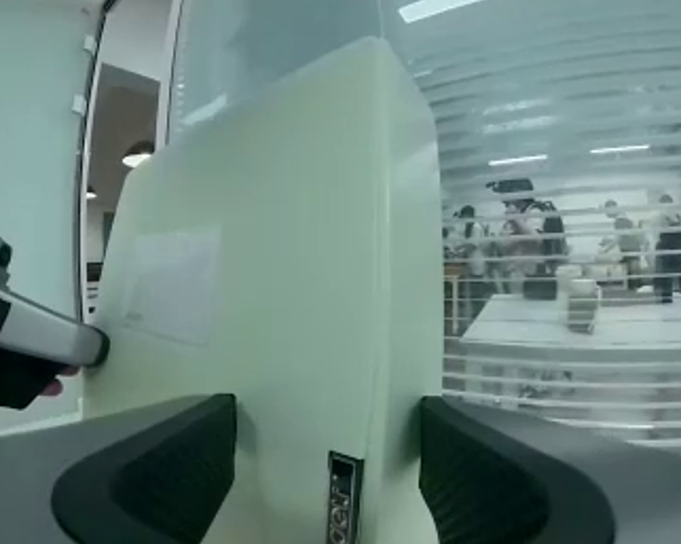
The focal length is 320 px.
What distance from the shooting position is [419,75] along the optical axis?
35.6cm

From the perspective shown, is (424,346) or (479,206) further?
(479,206)

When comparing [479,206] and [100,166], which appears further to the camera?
[100,166]

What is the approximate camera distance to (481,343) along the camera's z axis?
0.35 meters

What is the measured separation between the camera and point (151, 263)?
0.13 m

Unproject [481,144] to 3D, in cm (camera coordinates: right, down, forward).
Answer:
(16.1, -14.2, 33.1)

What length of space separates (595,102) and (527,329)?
0.25 meters

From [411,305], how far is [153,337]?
0.363 feet

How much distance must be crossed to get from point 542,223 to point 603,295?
0.10 m

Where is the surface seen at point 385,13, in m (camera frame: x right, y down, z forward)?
(0.068, -0.359, 0.366)

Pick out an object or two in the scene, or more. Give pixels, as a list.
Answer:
- small dark sticker (339,509)

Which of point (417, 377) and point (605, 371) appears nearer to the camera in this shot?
point (417, 377)

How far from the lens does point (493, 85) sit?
31.3cm

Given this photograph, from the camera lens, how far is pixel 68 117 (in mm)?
1034

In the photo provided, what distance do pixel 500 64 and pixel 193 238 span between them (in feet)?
1.24

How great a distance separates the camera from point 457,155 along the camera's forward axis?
346mm

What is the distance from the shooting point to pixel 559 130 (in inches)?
11.19

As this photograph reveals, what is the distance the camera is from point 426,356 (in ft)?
0.32
